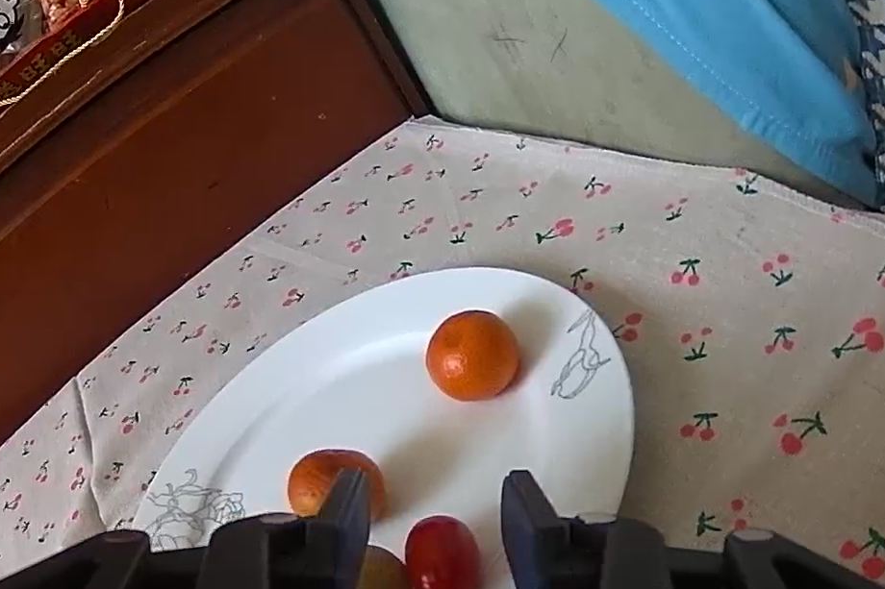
Q: width of the small orange mandarins @ x=472, y=355?
A: 3.3 centimetres
B: 1.0 centimetres
C: 1.8 centimetres
A: A
Q: Depth estimate for the small orange mandarins @ x=472, y=355, please.
A: 23.7 centimetres
B: 133.6 centimetres
C: 42.1 centimetres
D: 75.0 centimetres
A: A
